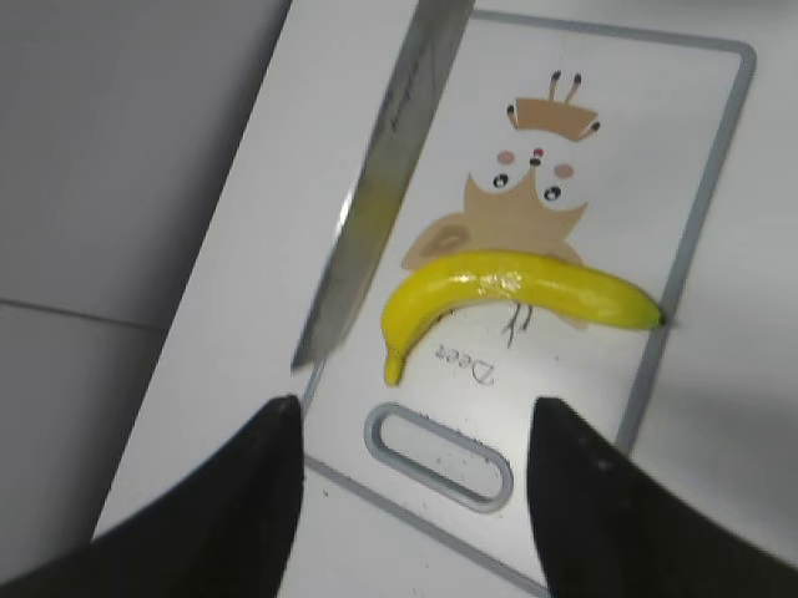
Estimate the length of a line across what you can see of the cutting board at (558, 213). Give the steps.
Actual span: about 36.5 cm
Edges: (420, 527), (639, 31)
Span in pixels = sqrt((639 - 420)^2 + (527 - 31)^2) = 542 px
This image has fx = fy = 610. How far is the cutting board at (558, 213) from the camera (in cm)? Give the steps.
Distance from the camera = focal length * actual span / span in pixels = 610 * 36.5 / 542 = 41.1 cm
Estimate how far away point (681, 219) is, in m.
0.385
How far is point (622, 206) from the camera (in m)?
0.400
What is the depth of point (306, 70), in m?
0.535
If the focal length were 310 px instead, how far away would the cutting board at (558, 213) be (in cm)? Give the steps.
Distance from the camera = focal length * actual span / span in pixels = 310 * 36.5 / 542 = 20.9 cm
